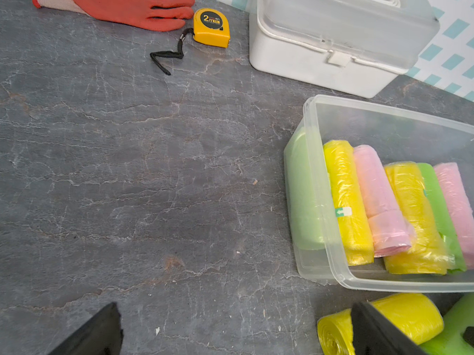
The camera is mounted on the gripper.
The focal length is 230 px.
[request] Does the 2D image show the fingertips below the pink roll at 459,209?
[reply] yes
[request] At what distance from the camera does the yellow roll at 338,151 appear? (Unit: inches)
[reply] 12
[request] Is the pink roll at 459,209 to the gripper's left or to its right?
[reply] right
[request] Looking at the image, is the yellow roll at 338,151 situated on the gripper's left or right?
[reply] right
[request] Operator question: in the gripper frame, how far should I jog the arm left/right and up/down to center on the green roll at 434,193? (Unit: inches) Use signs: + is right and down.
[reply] 11, 3
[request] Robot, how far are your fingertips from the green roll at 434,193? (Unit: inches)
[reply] 14
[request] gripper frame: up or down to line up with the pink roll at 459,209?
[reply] down
